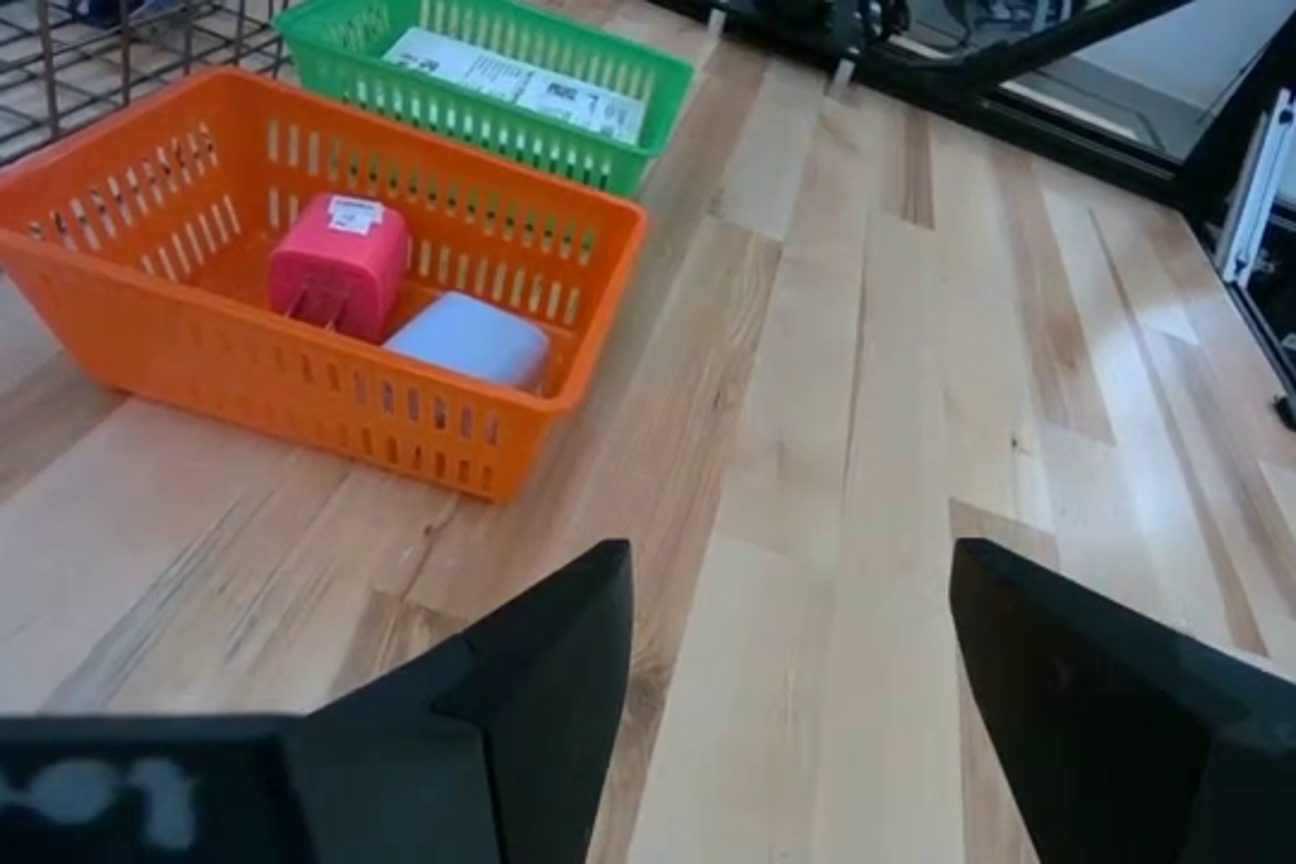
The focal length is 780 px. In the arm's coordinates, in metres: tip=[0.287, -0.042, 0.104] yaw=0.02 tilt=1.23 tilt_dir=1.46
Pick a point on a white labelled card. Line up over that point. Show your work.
White labelled card: at (514, 78)
Going straight down, the gripper lands: below the image
Gap right in the image: about -0.098 m
Gap up in the image: about 0.312 m
Image right, in the arm's axes = (cos(yaw), sin(yaw)) = (cos(0.02), sin(0.02)) = (1.000, 0.020)
Image up, in the arm's axes = (-sin(yaw), cos(yaw)) = (-0.020, 1.000)
Move = gap right * image right + gap up * image up = -0.098 * (1.000, 0.020) + 0.312 * (-0.020, 1.000) = (-0.104, 0.310) m
New position = tip + move = (0.287, -0.042) + (-0.104, 0.310) = (0.183, 0.268) m
Length of the move = sqrt((-0.104)^2 + 0.310^2) = 0.327 m
Lined up before the move (within 0.02 m)? 0.327 >= 0.02, so no
